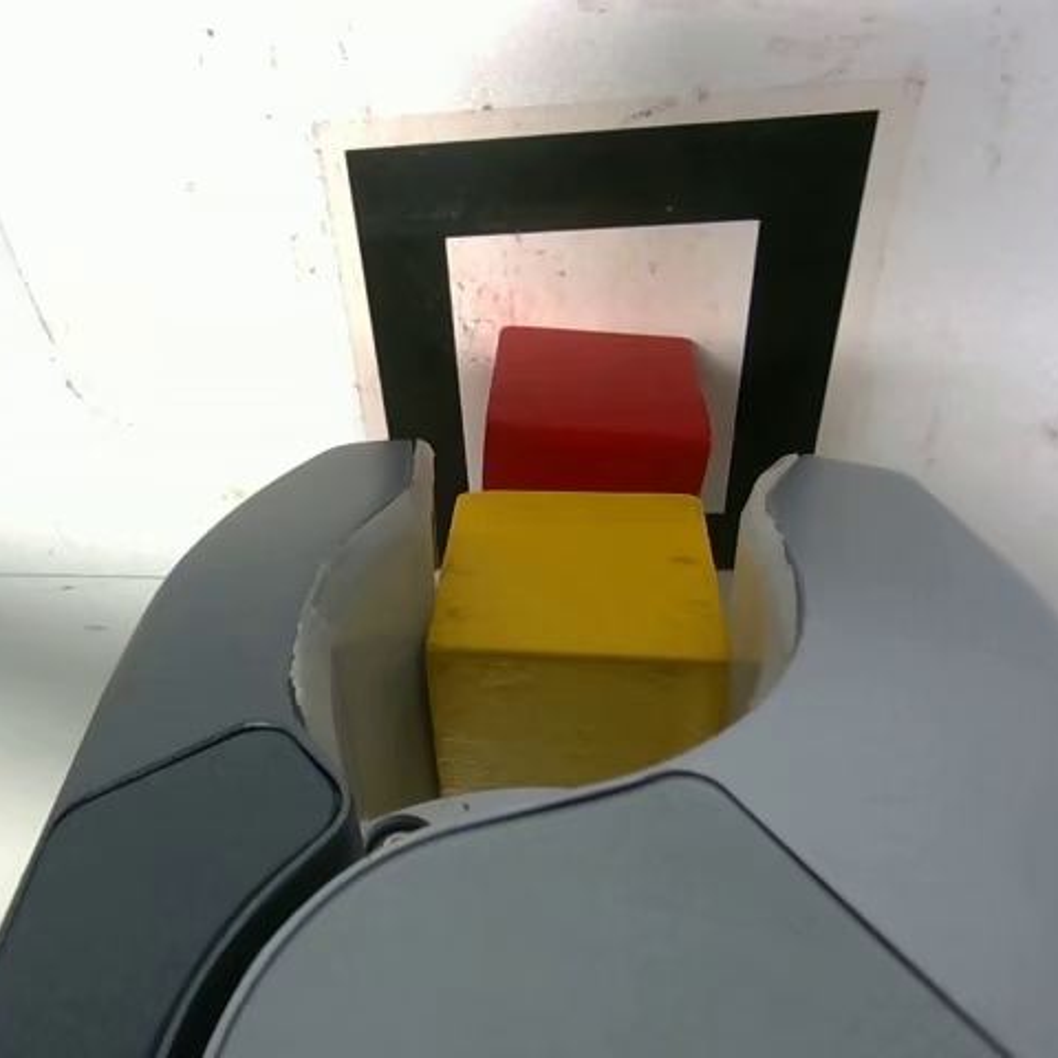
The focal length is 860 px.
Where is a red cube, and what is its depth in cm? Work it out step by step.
Location: (596, 411)
Edges: (489, 407), (709, 413)
Size in the image = √((709 - 489)² + (413 - 407)²) = 220 px
Physical size ≈ 4.0 cm
Distance = focal length × physical size / size in the image = 860 × 4.0 / 220 = 15.6 cm
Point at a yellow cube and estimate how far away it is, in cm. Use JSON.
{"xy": [574, 635], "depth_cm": 11.4}
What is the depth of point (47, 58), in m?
0.164
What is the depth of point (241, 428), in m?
0.211
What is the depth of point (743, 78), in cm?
15.1
